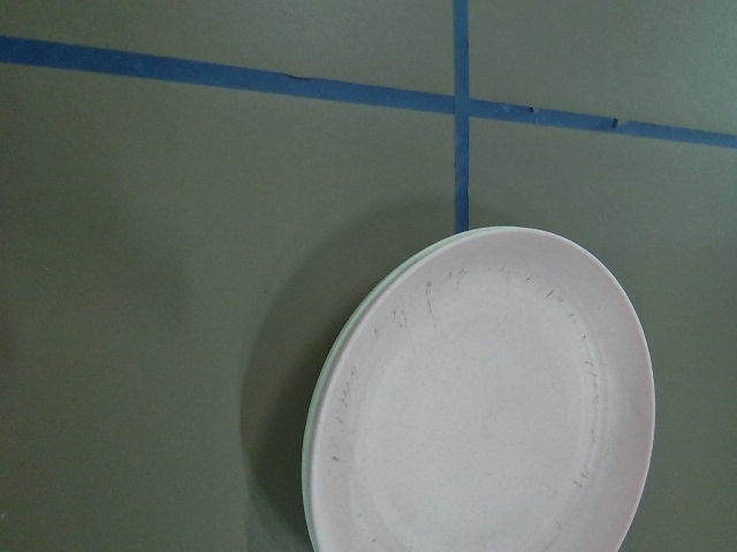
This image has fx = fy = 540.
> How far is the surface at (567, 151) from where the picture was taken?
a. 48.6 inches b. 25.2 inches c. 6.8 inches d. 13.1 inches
d
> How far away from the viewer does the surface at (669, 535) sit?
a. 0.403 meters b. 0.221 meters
a
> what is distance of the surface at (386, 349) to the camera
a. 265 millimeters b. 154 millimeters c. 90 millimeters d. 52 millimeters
a
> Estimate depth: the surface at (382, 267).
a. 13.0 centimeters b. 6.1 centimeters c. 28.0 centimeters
c
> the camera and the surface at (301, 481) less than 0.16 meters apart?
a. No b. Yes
a
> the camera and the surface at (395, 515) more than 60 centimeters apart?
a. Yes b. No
b
